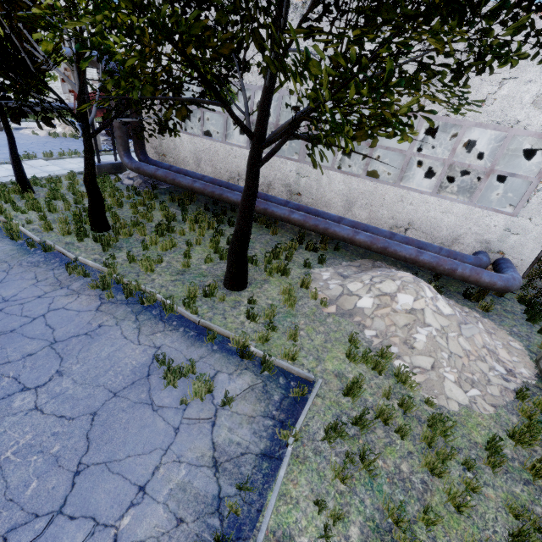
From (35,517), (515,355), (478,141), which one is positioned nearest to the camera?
(35,517)

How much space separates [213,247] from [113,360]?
17.1ft

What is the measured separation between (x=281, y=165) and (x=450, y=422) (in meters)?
10.7

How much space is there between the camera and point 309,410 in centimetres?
516

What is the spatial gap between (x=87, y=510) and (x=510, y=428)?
7455 millimetres

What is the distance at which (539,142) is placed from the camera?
12141 millimetres

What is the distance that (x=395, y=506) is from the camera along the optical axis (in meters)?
3.83

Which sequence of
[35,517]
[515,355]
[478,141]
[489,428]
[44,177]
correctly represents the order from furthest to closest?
[478,141]
[44,177]
[515,355]
[489,428]
[35,517]

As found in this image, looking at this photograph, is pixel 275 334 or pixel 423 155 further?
pixel 423 155

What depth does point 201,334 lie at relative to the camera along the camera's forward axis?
632 centimetres

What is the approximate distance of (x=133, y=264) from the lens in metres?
8.24

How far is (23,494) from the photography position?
3.57 meters

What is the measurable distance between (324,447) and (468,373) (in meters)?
4.24

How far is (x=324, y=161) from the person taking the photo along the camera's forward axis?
12281 millimetres

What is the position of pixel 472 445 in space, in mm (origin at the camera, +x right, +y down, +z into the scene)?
(3770, 3264, 5059)

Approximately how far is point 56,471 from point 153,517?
1.57 meters

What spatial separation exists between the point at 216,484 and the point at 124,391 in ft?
7.54

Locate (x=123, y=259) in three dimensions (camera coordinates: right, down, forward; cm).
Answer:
(-457, -35, 838)

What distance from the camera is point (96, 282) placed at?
7.00 meters

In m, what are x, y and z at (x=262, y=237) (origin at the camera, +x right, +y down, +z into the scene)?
(-0.37, -1.38, 11.18)

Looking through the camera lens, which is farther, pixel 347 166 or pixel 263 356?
pixel 347 166

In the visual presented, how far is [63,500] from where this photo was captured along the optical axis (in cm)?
359

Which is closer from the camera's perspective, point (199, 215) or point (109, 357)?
point (109, 357)
